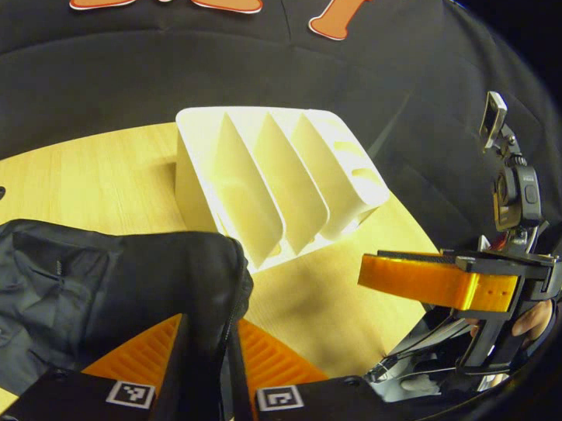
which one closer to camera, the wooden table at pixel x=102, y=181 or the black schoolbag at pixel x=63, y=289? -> Should be the black schoolbag.
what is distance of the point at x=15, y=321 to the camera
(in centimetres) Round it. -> The camera is 13 centimetres from the point at x=15, y=321.
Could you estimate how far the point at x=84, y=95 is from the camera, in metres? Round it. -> About 0.33 metres.
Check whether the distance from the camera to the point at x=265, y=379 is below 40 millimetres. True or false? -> False.
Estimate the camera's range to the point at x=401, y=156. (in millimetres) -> 1039 millimetres from the camera.
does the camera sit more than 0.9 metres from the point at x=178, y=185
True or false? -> False.
